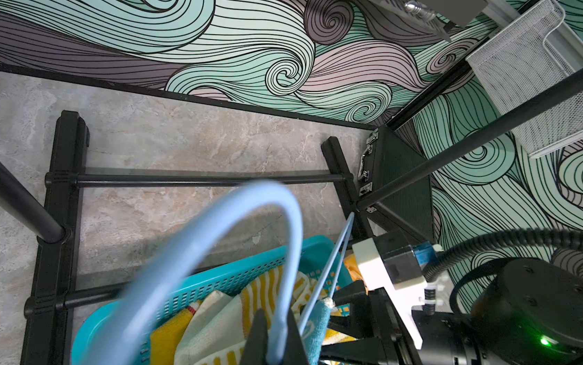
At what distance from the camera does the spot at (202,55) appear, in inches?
Seen from the camera, the spot at (202,55) lies at a depth of 19 in.

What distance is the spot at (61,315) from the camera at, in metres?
The camera is separated from the spot at (61,315) by 0.26 m.

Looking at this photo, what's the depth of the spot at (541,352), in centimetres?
From the lens, the spot at (541,352) is about 18 cm away.

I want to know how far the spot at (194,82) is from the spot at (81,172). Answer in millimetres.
The distance of the spot at (194,82) from the spot at (81,172) is about 296 mm.

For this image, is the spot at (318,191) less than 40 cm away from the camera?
No.

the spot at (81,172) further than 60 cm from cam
No.

